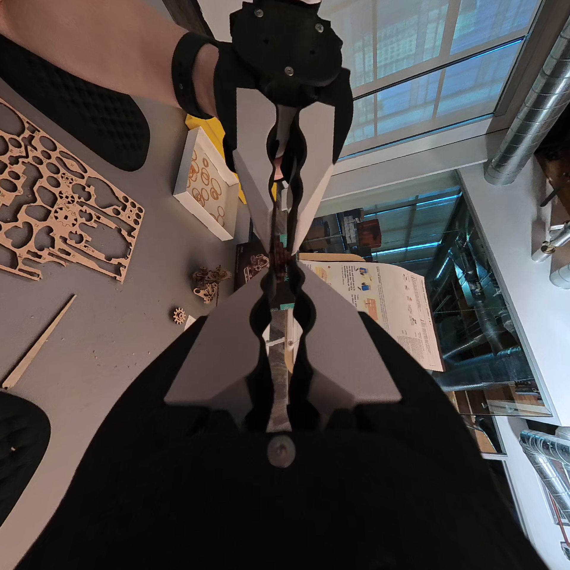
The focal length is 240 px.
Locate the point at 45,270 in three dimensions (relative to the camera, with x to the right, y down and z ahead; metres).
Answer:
(-0.260, -0.016, 0.259)

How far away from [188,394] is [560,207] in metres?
3.942

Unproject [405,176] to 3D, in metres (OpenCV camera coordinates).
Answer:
(1.584, -1.435, 3.154)

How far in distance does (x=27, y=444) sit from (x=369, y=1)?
3291 mm

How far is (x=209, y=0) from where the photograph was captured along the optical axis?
6.512 feet

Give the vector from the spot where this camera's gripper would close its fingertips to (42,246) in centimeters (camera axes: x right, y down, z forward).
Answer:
(-26.2, -2.9, 10.6)

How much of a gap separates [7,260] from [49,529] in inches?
11.93

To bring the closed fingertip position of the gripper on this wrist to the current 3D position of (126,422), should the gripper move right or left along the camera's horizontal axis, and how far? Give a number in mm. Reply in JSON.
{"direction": "left", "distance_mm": 38}

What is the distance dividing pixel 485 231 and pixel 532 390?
208.2cm

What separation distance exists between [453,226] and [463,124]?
206.9cm

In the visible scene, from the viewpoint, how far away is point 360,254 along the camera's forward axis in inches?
169.69

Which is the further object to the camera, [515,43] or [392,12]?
[515,43]

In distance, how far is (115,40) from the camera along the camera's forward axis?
0.220 meters

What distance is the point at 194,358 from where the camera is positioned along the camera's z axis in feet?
0.248

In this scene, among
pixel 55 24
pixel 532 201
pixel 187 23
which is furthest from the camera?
pixel 532 201

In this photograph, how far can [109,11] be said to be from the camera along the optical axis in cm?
21.1

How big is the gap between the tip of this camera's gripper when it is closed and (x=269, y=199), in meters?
0.040

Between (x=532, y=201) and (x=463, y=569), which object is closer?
(x=463, y=569)

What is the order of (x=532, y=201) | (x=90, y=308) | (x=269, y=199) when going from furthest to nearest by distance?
(x=532, y=201)
(x=90, y=308)
(x=269, y=199)

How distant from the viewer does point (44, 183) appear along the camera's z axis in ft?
0.871

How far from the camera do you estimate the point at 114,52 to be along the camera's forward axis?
0.225 m

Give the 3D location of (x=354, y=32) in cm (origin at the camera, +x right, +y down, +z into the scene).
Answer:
(64.5, -234.5, 222.4)

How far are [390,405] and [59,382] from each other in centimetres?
34.3

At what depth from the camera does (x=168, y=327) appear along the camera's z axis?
0.407 meters

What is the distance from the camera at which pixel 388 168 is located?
328.2 cm

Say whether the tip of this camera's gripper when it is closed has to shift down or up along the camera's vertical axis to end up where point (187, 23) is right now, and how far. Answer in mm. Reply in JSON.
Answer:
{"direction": "up", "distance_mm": 2055}

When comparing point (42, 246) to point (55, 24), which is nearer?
point (55, 24)
